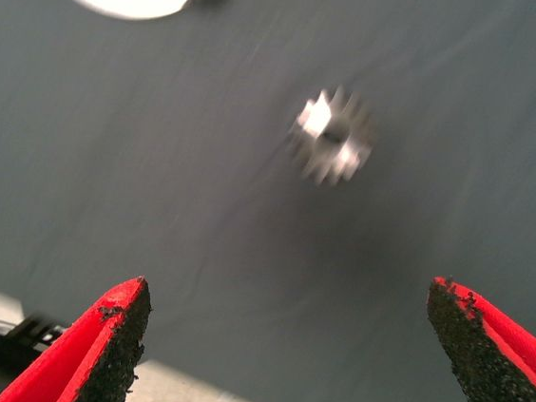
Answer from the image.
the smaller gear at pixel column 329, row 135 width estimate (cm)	5.3
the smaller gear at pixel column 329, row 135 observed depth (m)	0.248
